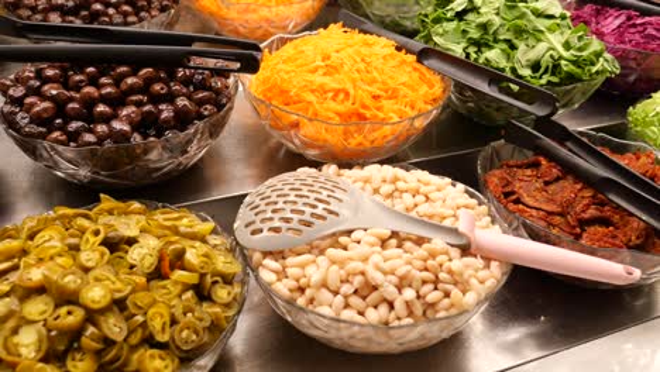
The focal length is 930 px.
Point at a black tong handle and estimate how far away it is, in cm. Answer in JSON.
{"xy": [116, 35], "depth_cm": 86.2}
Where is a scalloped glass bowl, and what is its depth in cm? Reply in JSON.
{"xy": [375, 333], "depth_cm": 72.7}
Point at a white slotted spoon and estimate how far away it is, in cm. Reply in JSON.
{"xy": [356, 209], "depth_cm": 79.8}
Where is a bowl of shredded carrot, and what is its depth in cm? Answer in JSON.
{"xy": [344, 95], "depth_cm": 92.4}
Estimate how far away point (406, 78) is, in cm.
95.7
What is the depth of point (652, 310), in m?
0.856
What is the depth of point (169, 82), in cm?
91.1
